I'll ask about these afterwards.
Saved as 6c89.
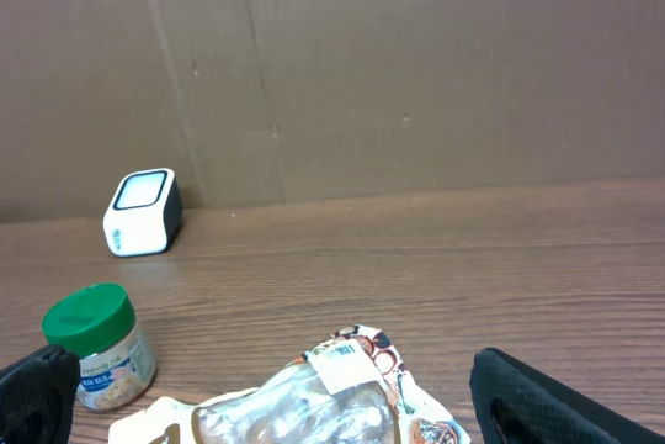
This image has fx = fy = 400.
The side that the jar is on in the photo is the left.
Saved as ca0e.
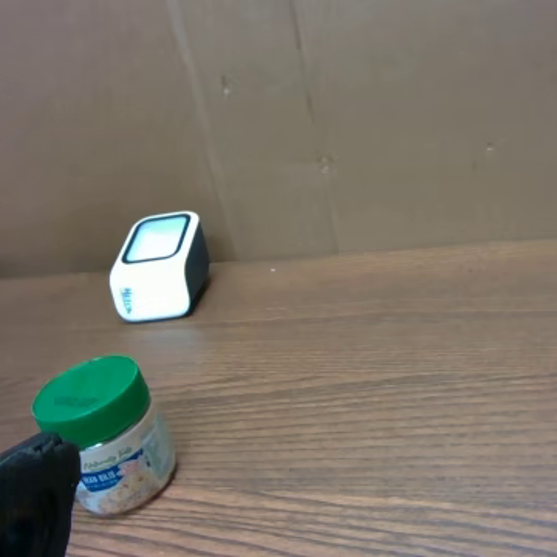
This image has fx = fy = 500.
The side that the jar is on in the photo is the left.
